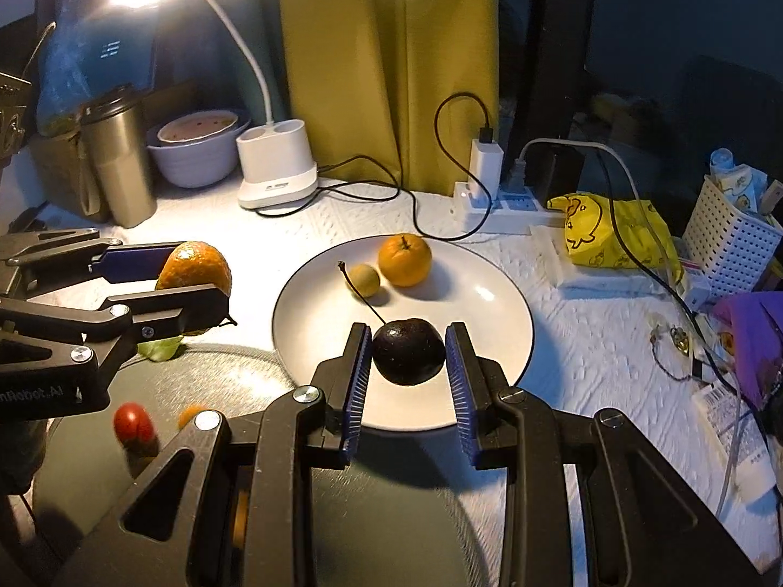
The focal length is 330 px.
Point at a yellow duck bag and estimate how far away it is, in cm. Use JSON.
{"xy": [590, 241], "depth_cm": 26.3}
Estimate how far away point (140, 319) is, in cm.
8.6
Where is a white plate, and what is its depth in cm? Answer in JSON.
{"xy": [317, 309], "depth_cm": 23.9}
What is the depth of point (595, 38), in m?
0.305
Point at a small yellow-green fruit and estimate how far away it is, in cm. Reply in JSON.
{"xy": [365, 277], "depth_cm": 24.7}
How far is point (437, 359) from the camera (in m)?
0.117
